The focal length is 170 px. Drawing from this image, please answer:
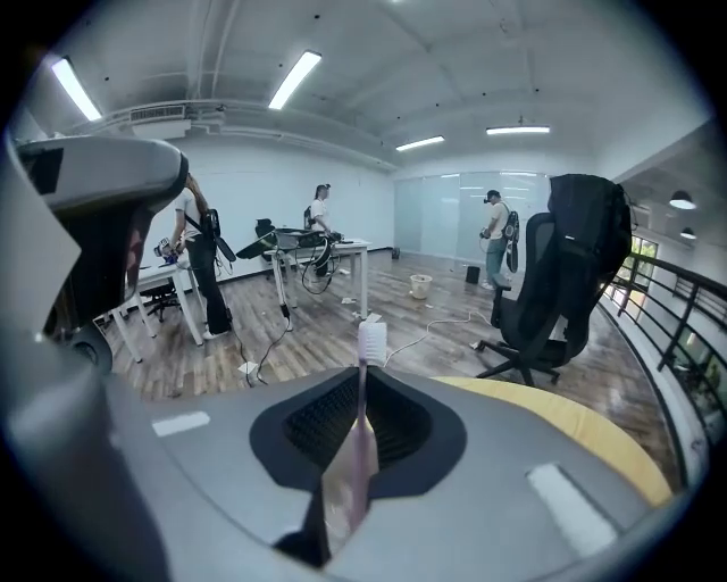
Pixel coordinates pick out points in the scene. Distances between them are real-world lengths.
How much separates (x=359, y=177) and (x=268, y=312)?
4109mm

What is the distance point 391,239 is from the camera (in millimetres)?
5429

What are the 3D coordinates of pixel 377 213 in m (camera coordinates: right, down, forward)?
(0.371, -2.167, 4.845)

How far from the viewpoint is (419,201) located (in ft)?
14.810

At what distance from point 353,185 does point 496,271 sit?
3.827 metres

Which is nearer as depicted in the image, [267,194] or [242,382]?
[242,382]

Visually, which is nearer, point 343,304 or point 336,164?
point 343,304

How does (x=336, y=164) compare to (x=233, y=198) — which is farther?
(x=336, y=164)

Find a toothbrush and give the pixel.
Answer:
[360, 438]

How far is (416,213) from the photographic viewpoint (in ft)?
15.356

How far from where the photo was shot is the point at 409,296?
2.153 m

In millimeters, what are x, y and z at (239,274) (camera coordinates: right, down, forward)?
(-2407, -224, 2846)

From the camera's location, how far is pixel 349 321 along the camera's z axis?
1.610 meters

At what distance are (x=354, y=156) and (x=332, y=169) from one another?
26.66 inches

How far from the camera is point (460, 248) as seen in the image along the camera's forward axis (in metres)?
4.024

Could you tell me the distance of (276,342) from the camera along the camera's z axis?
128.8 cm

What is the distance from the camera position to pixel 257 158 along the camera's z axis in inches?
100.02

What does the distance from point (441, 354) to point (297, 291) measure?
193.7 cm
